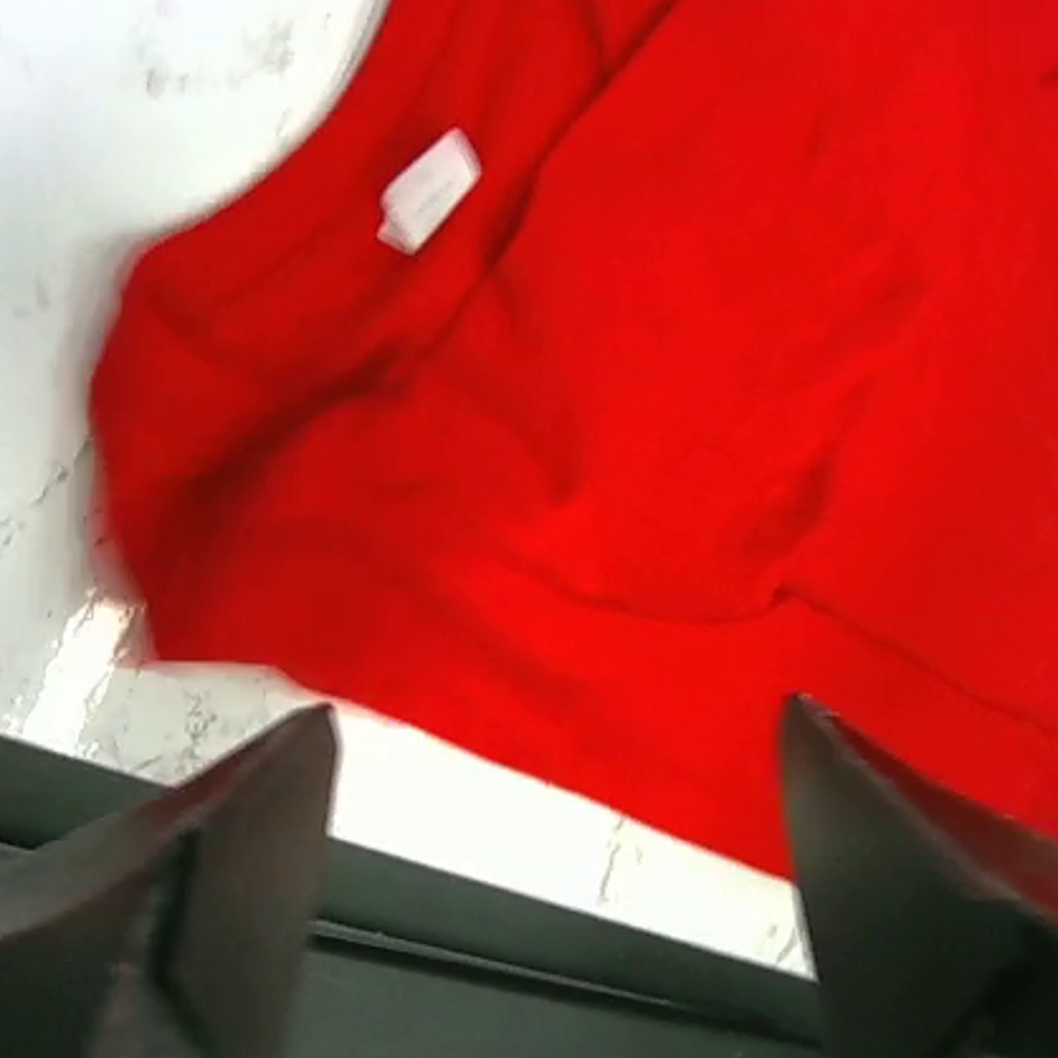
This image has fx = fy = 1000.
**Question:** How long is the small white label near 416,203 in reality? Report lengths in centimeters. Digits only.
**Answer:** 3.3

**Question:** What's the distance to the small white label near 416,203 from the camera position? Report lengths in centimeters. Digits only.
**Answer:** 25.5

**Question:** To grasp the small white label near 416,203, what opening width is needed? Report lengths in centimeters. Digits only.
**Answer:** 1.6

